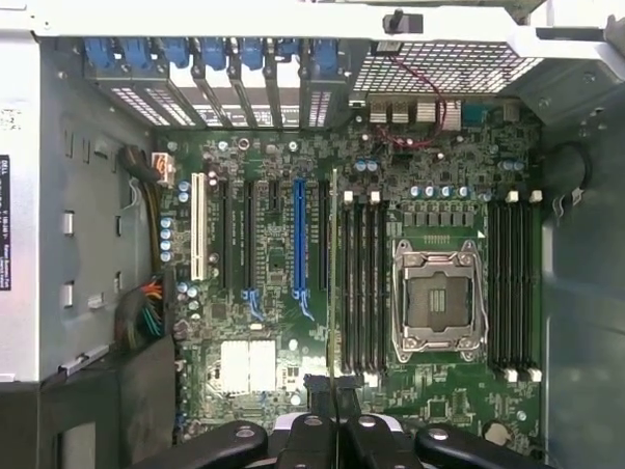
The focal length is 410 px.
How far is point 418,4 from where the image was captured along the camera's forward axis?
0.286 metres

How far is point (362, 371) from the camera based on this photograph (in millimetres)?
337

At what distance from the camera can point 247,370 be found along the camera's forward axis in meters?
0.333

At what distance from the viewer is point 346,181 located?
0.344m

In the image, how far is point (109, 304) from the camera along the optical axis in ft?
0.865

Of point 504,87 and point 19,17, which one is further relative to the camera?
point 504,87

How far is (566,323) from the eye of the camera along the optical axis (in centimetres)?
32.0

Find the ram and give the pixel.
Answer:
[332, 275]

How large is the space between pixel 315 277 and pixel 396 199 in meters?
0.094

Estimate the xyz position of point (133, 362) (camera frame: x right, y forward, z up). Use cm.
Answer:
(-10.7, 24.2, -7.7)

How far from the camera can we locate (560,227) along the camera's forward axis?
33.0 cm

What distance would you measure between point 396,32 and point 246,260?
20.8 cm

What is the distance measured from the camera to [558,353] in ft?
1.081

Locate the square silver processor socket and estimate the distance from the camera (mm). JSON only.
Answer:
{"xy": [438, 299], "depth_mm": 342}

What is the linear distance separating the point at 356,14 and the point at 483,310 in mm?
255

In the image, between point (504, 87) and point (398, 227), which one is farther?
point (398, 227)

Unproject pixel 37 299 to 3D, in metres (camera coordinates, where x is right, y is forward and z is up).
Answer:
(-0.131, 0.192, -0.031)

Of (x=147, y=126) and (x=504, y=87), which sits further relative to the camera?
(x=147, y=126)

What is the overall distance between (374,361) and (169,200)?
216mm
